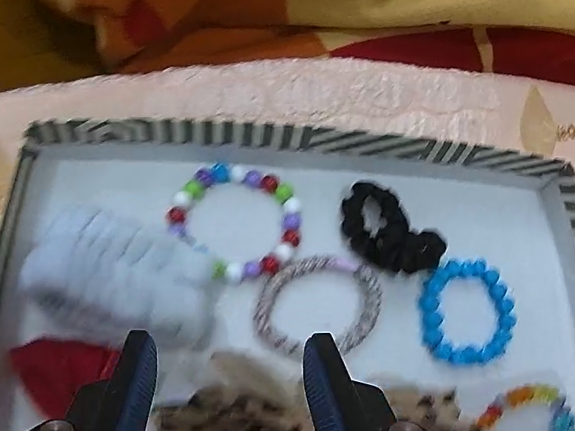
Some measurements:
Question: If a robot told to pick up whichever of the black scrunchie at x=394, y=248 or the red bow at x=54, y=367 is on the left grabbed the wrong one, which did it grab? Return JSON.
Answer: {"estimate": "the black scrunchie"}

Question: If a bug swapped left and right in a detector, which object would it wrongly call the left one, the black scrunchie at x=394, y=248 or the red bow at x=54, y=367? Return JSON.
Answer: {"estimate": "the black scrunchie"}

